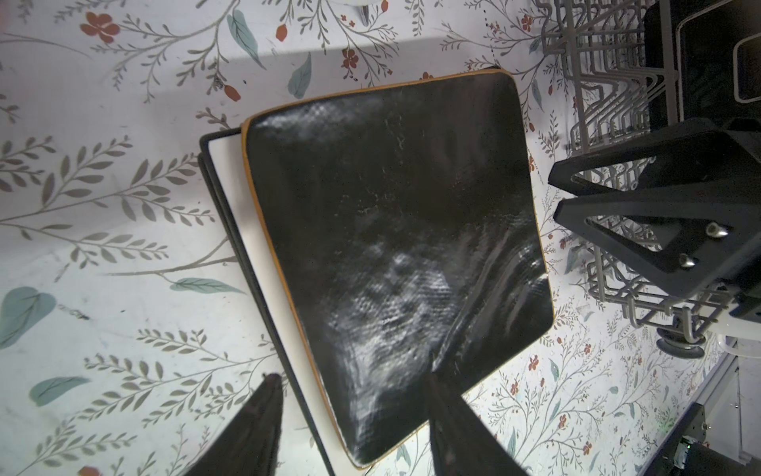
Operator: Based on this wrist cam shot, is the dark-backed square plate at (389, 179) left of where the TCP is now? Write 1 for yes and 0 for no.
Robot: 0
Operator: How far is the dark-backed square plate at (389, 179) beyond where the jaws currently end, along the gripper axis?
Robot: approx. 10.0 cm
